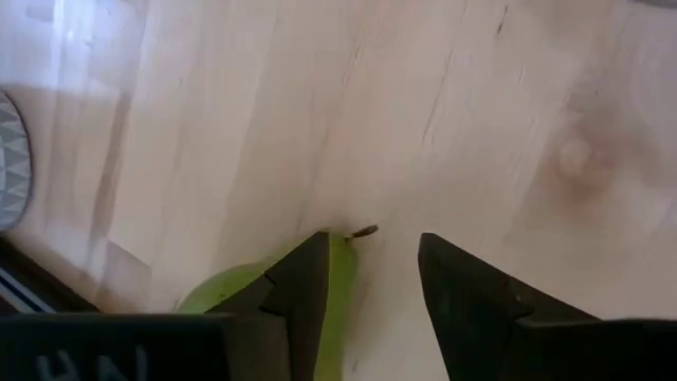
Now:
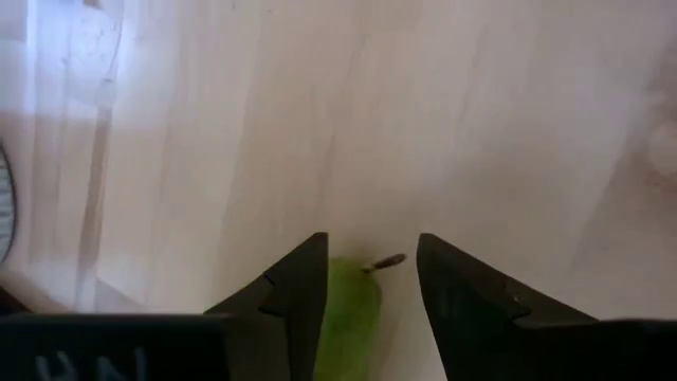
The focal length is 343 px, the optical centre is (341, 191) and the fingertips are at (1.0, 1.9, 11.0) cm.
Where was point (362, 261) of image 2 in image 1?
[343, 232]
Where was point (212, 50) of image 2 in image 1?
[227, 50]
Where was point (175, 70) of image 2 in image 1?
[193, 64]
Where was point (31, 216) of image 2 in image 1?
[47, 180]
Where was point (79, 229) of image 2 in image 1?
[94, 196]
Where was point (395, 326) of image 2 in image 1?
[367, 283]
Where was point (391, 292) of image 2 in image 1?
[366, 256]
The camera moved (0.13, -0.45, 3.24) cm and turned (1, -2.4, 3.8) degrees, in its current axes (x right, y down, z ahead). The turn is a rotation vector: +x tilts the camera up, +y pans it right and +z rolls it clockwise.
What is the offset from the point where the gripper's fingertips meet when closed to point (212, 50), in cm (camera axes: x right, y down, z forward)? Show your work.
In image 1: (227, 50)
Lens distortion: small
With the camera's turn undone = (227, 50) rotated by (-1, 2.4, -3.8) degrees = (235, 66)
Parallax in x = 235 - 212 = 23 px
Pixels from centre = 235 - 341 = -106 px
Depth = (focal length * move right - pixels from centre * move ahead) / parallax = (343 * 0.13 - (-106) * 3.24) / 23 = (44.59 - (-343.44)) / 23 = 388.03 / 23 = 16.9 cm
Right of the camera = (x - centre x) * depth / focal length = (212 - 341) * 16.9 / 343 = -6.4 cm
Down from the camera = (y - centre y) * depth / focal length = (50 - 191) * 16.9 / 343 = -6.9 cm
Offset = (right, down, depth) - fingertips = (-6.4, -6.9, 16.9) - (1.0, 1.9, 11.0) = (-7.4, -8.8, 5.9) cm
Is that point where the fingertips would close? no
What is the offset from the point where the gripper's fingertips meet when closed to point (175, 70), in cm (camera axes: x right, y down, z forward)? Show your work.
In image 1: (193, 64)
Lens distortion: small
With the camera's turn undone = (193, 64) rotated by (-1, 2.4, -3.8) degrees = (203, 82)
Parallax in x = 203 - 175 = 28 px
Pixels from centre = 203 - 341 = -138 px
Depth = (focal length * move right - pixels from centre * move ahead) / parallax = (343 * 0.13 - (-138) * 3.24) / 28 = (44.59 - (-447.12)) / 28 = 491.71 / 28 = 17.6 cm
Right of the camera = (x - centre x) * depth / focal length = (175 - 341) * 17.6 / 343 = -8.5 cm
Down from the camera = (y - centre y) * depth / focal length = (70 - 191) * 17.6 / 343 = -6.2 cm
Offset = (right, down, depth) - fingertips = (-8.5, -6.2, 17.6) - (1.0, 1.9, 11.0) = (-9.5, -8.1, 6.6) cm
Is that point where the fingertips would close? no
